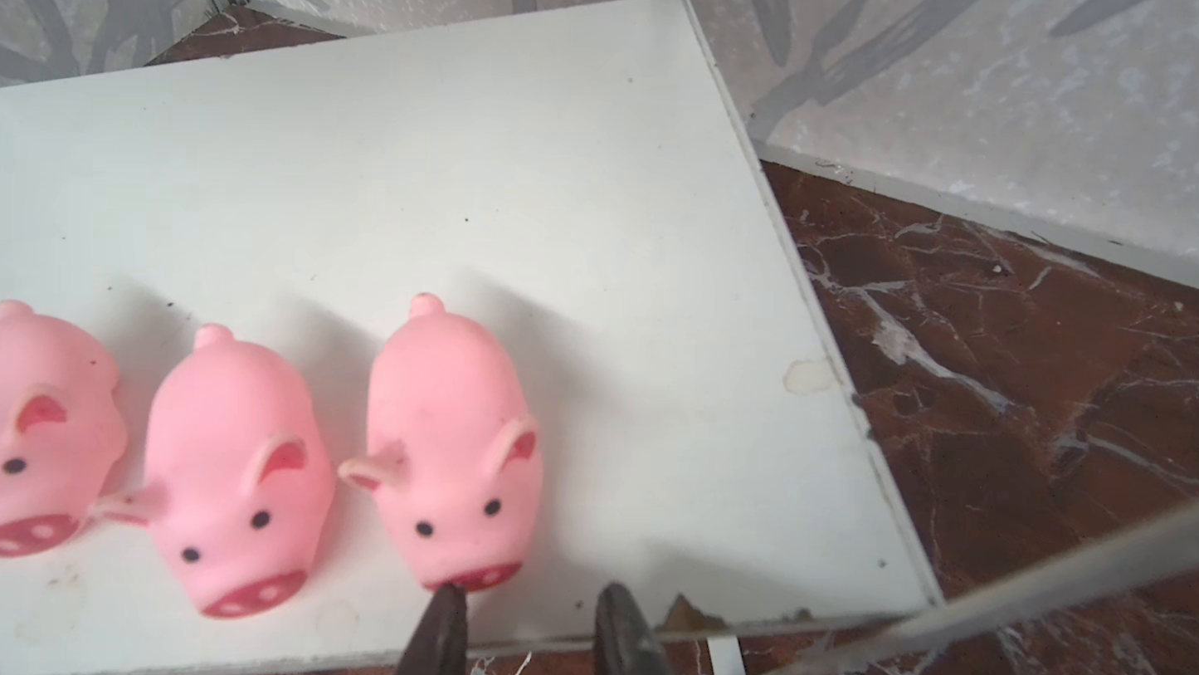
the small pink rubbery toy pig seen at 453,469 width (real) ... 3.2 centimetres.
